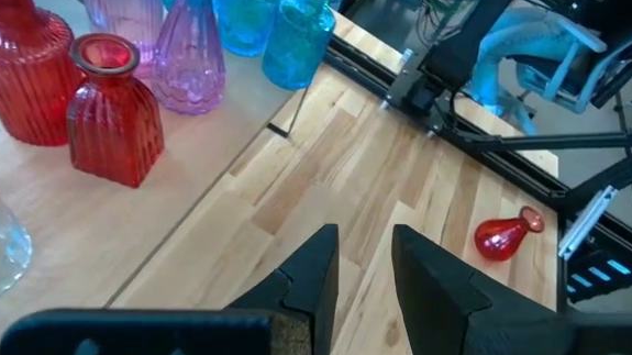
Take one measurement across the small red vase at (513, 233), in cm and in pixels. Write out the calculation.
Real size ≈ 10.5 cm
Edges: (477, 247), (543, 222)
Apparent size = √((543 − 477)² + (247 − 222)²) = 71 px
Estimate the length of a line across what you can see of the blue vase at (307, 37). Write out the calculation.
Real size ≈ 5.9 cm
Edges: (273, 27), (327, 44)
Apparent size = √((327 − 273)² + (44 − 27)²) = 57 px
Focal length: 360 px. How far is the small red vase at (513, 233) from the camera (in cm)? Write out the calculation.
Distance = focal length × real size ÷ apparent size = 360 × 10.5 ÷ 71 = 53.2 cm
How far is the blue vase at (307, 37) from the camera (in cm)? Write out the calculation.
Distance = focal length × real size ÷ apparent size = 360 × 5.9 ÷ 57 = 37.3 cm
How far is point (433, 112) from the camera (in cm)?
70.6
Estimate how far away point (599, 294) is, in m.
0.794
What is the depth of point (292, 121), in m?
0.555
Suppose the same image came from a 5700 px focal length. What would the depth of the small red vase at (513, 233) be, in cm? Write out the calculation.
Distance = focal length × real size ÷ apparent size = 5700 × 10.5 ÷ 71 = 843.0 cm
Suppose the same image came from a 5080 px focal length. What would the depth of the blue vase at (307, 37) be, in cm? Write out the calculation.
Distance = focal length × real size ÷ apparent size = 5080 × 5.9 ÷ 57 = 525.8 cm
